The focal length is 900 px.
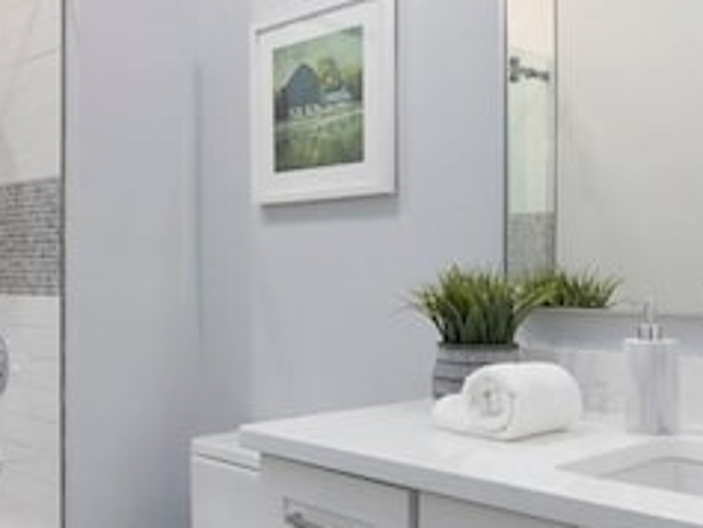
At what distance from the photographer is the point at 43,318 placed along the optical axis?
2.22 metres

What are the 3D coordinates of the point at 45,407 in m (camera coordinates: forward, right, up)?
(2.21, -0.77, -0.36)

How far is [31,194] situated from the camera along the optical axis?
2.29m

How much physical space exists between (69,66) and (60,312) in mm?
602

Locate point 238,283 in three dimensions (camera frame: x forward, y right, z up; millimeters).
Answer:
(2269, -291, -50)

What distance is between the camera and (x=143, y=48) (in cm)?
230

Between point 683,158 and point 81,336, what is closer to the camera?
point 683,158

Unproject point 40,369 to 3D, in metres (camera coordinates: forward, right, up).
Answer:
(2.23, -0.79, -0.27)

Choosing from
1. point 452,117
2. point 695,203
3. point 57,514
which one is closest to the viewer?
point 695,203

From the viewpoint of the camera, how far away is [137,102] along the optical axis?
7.48ft

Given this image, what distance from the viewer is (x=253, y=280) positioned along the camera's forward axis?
2230 mm

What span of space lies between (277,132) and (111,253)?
52cm

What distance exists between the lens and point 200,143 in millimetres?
2389

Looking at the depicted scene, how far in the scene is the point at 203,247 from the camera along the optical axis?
238 cm

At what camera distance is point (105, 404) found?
2177 millimetres

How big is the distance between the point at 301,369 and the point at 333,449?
0.93 m

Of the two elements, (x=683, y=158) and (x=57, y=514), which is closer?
(x=683, y=158)

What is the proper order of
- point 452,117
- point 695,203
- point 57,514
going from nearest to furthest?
1. point 695,203
2. point 452,117
3. point 57,514

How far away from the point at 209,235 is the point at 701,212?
1.31m

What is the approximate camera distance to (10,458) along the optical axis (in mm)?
2337

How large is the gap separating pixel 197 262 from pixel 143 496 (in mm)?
621

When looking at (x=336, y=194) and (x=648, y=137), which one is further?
(x=336, y=194)

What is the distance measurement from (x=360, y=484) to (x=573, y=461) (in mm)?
272
